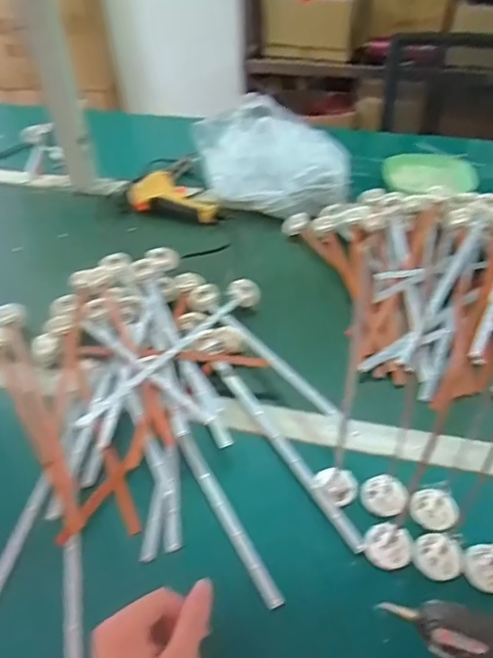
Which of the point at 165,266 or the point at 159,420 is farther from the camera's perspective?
the point at 165,266

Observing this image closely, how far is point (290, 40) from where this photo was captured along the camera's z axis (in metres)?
1.947

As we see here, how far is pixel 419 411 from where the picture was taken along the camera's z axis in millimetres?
608

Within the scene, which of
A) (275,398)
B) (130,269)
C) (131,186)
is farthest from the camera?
(131,186)

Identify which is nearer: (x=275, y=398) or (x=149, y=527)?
(x=149, y=527)

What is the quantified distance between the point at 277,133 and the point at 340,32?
1257mm

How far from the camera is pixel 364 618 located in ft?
1.402

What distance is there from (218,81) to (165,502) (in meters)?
1.959

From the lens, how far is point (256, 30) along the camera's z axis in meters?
2.011

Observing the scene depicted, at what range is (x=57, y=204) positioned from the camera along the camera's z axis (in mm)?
933

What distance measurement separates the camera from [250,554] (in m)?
0.469

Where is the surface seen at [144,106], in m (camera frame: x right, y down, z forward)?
(-0.434, -0.944, 2.223)

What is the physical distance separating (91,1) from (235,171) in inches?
70.72

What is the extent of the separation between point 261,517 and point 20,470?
0.944ft

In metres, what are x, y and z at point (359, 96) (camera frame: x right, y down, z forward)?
(0.435, -0.899, 2.023)

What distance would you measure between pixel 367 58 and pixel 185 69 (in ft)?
2.323

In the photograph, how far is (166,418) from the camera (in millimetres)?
548

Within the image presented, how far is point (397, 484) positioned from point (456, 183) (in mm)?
681

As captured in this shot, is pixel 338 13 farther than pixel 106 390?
Yes

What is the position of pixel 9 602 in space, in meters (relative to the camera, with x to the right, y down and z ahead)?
(-0.236, 0.271, 0.520)

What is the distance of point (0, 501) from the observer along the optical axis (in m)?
0.573

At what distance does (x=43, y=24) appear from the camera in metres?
0.789

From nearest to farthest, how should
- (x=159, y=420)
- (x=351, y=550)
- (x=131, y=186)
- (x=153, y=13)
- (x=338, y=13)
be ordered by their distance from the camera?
(x=351, y=550), (x=159, y=420), (x=131, y=186), (x=338, y=13), (x=153, y=13)
